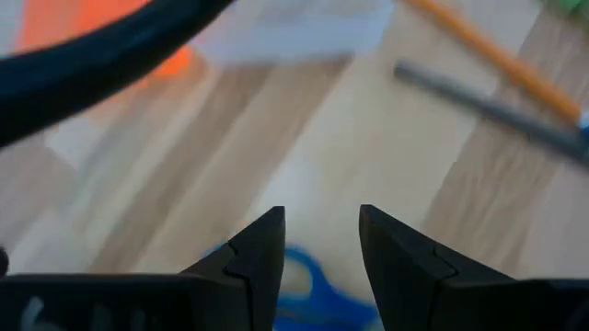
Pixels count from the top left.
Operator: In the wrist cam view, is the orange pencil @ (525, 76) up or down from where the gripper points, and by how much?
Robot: 47 millimeters up
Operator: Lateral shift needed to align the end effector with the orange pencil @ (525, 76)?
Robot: 122 millimeters to the right
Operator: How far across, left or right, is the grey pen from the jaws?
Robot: 134 millimeters to the right
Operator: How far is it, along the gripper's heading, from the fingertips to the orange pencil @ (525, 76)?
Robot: approx. 83 millimeters
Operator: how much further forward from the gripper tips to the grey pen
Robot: approx. 57 millimeters
